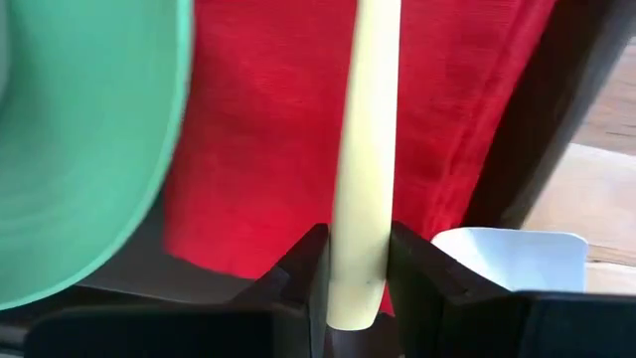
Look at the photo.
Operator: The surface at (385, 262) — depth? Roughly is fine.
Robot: That's 0.09 meters.
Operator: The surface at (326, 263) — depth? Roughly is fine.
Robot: That's 0.08 meters.
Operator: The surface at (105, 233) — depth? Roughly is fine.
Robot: That's 0.13 meters.
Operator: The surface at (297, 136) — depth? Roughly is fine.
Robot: That's 0.13 meters.
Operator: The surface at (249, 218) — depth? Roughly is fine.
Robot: That's 0.14 meters.
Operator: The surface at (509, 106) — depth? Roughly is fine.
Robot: That's 0.12 meters.
